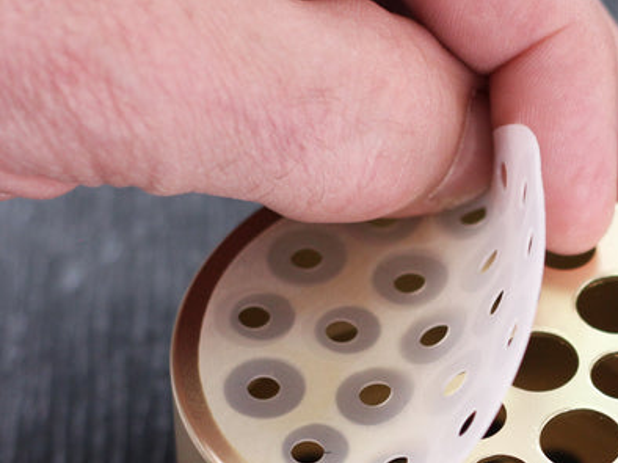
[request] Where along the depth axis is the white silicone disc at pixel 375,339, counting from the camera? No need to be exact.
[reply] About 29 centimeters.
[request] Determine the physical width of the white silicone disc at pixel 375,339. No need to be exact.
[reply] About 5 centimeters.
